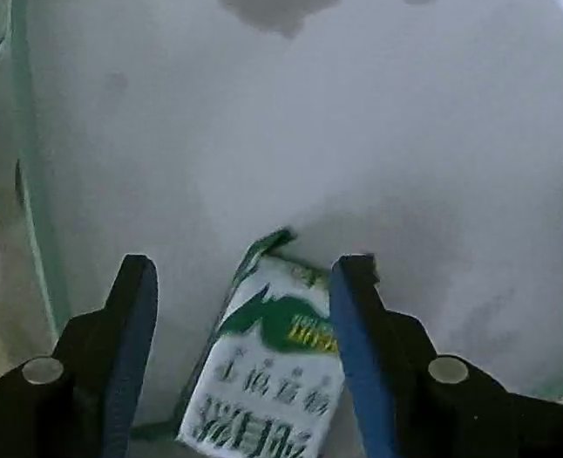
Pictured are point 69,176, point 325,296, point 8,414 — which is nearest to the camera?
point 8,414

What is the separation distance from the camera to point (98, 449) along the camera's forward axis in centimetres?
7.1

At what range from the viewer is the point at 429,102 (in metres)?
0.22

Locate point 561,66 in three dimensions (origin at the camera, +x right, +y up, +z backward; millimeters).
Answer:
(152, 80, -249)

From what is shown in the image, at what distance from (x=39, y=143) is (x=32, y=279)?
4.9 centimetres

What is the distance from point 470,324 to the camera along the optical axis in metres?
0.19

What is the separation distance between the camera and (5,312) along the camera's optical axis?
16.5cm

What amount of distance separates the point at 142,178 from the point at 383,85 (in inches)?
4.29

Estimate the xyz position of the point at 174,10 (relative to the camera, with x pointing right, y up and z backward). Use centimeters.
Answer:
(-4.5, 9.3, -21.3)

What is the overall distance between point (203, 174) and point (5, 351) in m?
0.10

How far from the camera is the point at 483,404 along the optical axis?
0.08m

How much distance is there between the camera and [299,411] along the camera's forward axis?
0.15 metres

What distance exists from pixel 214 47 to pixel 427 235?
0.376 feet

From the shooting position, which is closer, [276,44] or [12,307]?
[12,307]

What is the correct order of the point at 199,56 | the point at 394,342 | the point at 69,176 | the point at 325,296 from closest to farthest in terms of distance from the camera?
the point at 394,342
the point at 325,296
the point at 69,176
the point at 199,56

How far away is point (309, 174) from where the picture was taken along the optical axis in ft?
0.66

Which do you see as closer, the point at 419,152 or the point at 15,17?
the point at 15,17

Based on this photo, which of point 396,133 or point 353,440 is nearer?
point 353,440

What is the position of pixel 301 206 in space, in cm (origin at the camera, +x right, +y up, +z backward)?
(0.7, 0.8, -19.6)

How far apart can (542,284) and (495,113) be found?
0.08 metres

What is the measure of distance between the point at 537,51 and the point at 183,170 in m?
0.19

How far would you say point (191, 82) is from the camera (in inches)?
8.00

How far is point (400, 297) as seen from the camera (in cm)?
19.2
